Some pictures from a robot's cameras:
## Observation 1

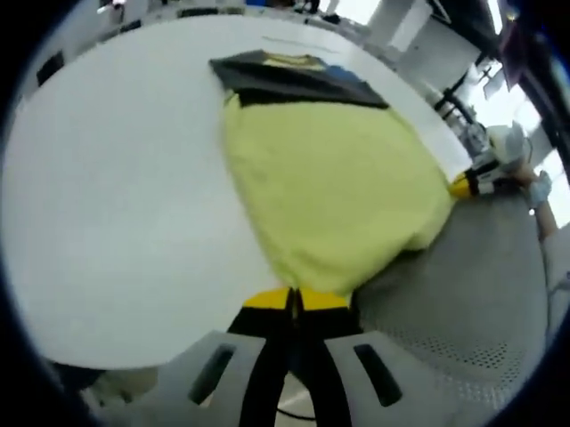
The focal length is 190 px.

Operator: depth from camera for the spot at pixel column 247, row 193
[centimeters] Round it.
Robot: ~14 cm
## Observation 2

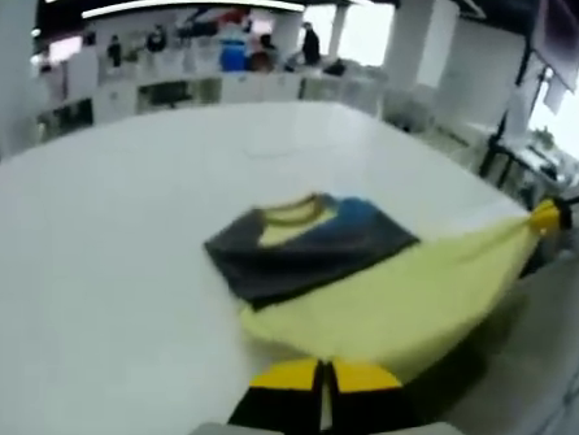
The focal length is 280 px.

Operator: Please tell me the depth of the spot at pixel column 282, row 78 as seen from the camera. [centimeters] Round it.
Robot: ~242 cm
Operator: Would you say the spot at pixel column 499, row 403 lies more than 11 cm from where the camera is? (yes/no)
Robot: yes
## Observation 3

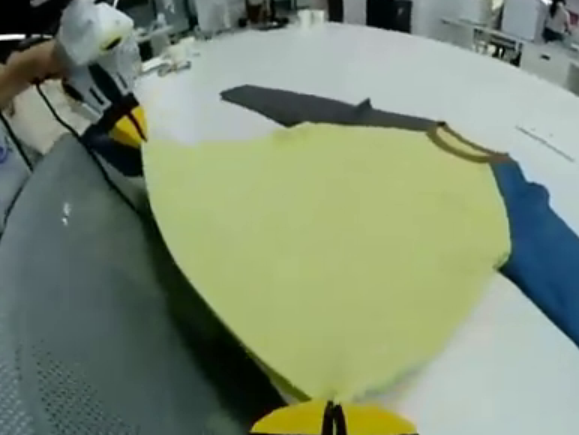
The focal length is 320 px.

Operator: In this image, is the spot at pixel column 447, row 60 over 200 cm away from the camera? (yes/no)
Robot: no
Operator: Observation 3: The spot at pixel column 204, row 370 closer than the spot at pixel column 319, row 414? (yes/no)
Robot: no
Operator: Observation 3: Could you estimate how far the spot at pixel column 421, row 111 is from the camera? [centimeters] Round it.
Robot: ~51 cm
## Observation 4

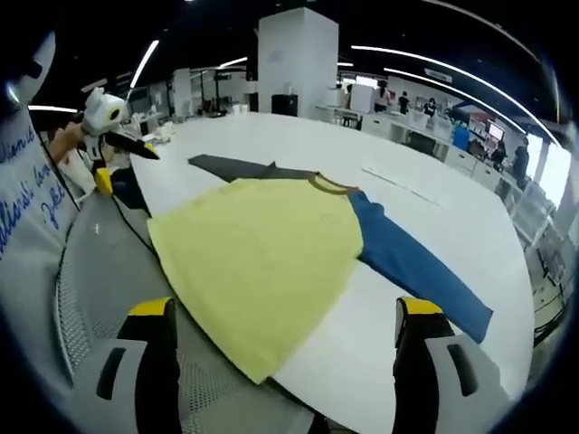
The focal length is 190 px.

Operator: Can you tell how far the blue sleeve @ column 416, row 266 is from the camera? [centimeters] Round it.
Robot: ~27 cm
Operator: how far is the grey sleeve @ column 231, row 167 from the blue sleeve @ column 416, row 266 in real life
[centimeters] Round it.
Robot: ~55 cm
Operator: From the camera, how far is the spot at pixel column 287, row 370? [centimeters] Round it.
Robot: ~16 cm
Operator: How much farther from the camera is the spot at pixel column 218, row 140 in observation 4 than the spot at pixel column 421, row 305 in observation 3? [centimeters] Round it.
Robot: 60 cm
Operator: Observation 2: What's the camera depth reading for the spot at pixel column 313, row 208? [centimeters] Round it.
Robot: ~50 cm
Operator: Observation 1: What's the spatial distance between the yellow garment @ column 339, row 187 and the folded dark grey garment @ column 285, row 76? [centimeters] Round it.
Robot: ~20 cm
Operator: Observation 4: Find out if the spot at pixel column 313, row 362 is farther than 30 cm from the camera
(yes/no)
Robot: no
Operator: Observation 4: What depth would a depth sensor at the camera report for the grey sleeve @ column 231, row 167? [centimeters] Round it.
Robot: ~56 cm
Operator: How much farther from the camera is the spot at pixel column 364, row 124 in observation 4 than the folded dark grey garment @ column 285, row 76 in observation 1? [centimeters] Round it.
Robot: 187 cm
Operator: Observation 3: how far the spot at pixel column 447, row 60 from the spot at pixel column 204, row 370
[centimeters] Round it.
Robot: ~101 cm
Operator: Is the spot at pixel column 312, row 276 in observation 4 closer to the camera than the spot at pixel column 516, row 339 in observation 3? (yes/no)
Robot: no
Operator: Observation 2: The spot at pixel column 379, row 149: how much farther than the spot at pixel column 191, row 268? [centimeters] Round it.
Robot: ~48 cm
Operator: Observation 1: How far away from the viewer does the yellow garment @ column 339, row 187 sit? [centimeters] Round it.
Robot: ~17 cm
